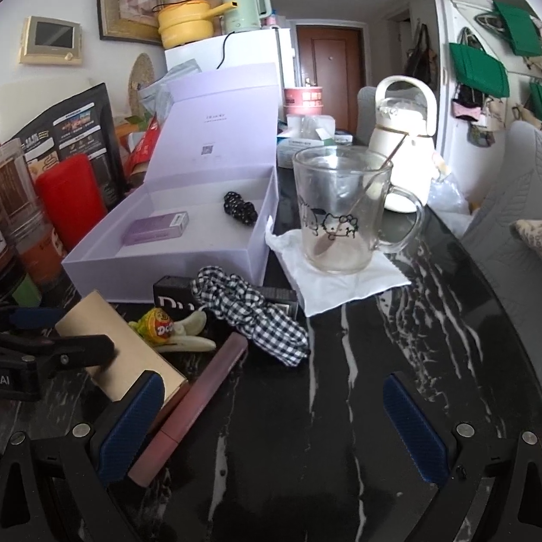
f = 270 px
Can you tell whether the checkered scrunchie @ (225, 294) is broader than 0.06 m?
No
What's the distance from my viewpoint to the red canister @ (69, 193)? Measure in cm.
28.4
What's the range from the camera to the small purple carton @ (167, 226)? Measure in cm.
32.4
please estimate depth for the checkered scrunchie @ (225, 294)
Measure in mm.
174
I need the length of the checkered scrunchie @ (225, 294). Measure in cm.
9.5
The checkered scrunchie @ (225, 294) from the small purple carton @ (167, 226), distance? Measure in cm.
20.5
